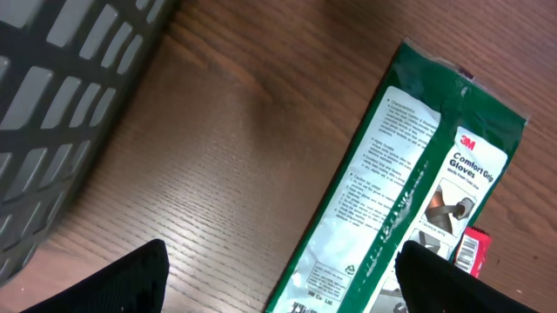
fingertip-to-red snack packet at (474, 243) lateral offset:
Right 0.175 meters.
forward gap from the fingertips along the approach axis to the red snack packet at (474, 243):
0.121 meters.
